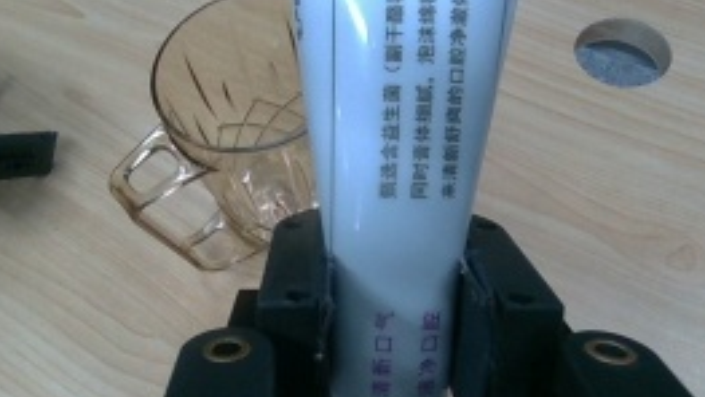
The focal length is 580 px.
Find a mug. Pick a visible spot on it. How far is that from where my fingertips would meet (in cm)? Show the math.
Where the fingertips would meet: pixel (372, 266), depth ~ 11.2 cm
Mug: pixel (199, 79), depth ~ 25.1 cm
Ahead = object depth - fingertip depth = 25.1 - 11.2 = 13.9 cm
Right of the fingertips ~ -6.3 cm
Down from the fingertips ~ -7.3 cm
Straight-line distance = sqrt(ahead**2 + right**2 + down**2) = sqrt(13.9**2 + (-6.3)**2 + (-7.3)**2) = 16.9 cm
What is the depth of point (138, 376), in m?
0.270
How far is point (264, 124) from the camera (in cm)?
29.3
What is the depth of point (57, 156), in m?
0.337
